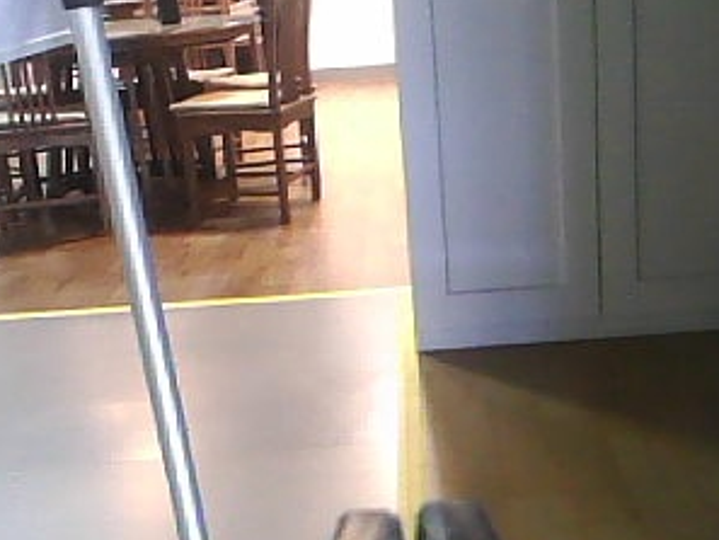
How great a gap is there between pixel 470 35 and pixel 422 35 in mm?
115

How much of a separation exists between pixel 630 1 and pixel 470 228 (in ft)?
2.185

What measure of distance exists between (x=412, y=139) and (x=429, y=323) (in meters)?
0.477

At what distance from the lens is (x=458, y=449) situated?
98.30 inches

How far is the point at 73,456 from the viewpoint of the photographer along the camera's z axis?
8.031 feet

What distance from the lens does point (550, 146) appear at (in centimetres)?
292.2

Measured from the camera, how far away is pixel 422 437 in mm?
2580

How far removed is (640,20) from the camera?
2.809 meters

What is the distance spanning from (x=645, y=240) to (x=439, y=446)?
2.754 ft

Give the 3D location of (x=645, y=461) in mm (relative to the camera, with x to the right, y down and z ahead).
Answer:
(576, 387, 2384)

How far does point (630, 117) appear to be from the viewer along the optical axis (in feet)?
9.479

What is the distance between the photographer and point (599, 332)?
304.7 centimetres

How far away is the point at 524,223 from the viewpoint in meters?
2.968

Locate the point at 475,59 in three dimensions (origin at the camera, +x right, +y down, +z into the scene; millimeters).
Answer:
(279, -506, 2858)

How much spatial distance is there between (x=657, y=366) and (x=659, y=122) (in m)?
0.597

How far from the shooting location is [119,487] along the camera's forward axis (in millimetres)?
2250

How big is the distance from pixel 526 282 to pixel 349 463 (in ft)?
2.767

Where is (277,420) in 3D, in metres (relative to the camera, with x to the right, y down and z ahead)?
(-0.181, 0.331, 2.625)
